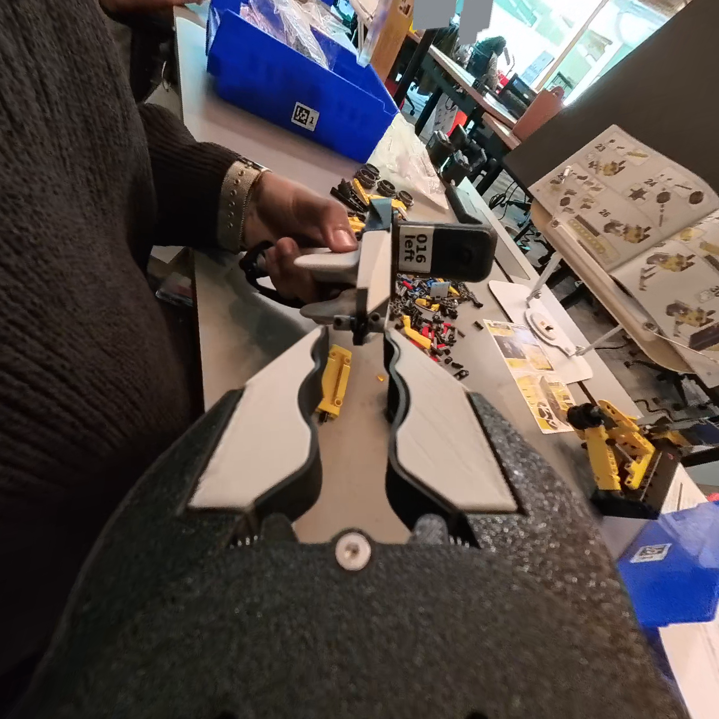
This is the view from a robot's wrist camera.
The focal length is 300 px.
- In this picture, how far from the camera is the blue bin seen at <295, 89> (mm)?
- The range from the camera to the blue bin seen at <295, 89> is 462 millimetres.
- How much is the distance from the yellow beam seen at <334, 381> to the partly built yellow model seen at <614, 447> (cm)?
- The real-world distance between the yellow beam seen at <334, 381> and the partly built yellow model seen at <614, 447> is approximately 33.8 centimetres.
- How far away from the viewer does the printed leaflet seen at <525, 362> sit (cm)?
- Seen from the camera, the printed leaflet seen at <525, 362> lies at a depth of 47.0 centimetres.
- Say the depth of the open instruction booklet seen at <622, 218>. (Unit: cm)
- Relative to the camera, the open instruction booklet seen at <622, 218> sits at a depth of 40.4 centimetres.
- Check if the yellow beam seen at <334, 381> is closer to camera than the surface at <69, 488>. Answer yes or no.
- No
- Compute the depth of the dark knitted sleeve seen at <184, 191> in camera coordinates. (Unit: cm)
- The z-distance from the camera to the dark knitted sleeve seen at <184, 191> is 24.6 centimetres.
